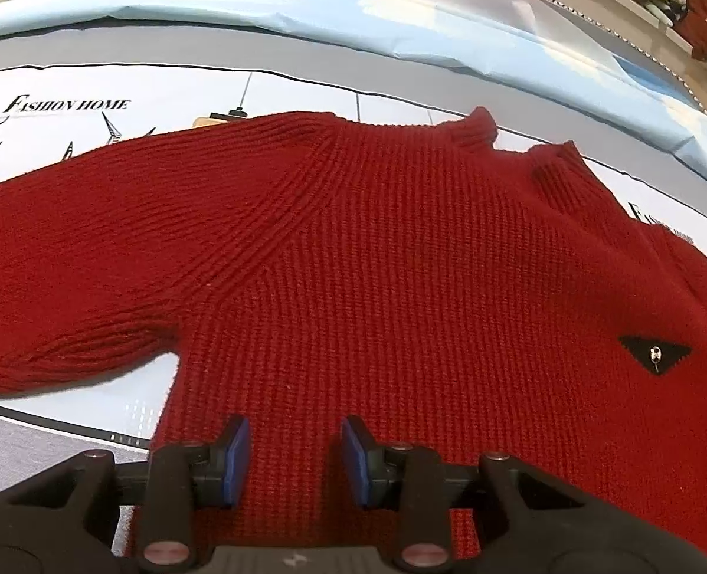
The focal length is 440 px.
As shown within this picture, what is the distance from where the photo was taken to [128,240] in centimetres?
20.2

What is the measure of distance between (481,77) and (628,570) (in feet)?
1.745

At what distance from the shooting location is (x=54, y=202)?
210 millimetres

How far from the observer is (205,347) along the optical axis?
179 millimetres

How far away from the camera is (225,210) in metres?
0.217

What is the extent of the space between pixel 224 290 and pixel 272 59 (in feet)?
0.981

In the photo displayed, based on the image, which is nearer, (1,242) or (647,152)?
(1,242)

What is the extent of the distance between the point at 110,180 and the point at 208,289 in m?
0.102

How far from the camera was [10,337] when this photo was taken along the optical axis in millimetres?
168

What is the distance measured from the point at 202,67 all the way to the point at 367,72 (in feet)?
0.537

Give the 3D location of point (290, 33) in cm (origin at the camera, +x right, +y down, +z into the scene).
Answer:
(-6.1, -28.4, 42.7)

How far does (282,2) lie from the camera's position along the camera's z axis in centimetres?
43.9

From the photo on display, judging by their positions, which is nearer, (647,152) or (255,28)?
(255,28)

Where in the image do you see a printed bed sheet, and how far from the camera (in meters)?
(45, 121), 0.278 meters

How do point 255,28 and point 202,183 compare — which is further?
point 255,28

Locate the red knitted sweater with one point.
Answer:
(370, 256)

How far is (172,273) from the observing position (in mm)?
195

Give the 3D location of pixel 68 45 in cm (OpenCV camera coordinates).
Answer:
(-29.7, -27.5, 35.0)

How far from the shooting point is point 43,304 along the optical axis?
18.2cm
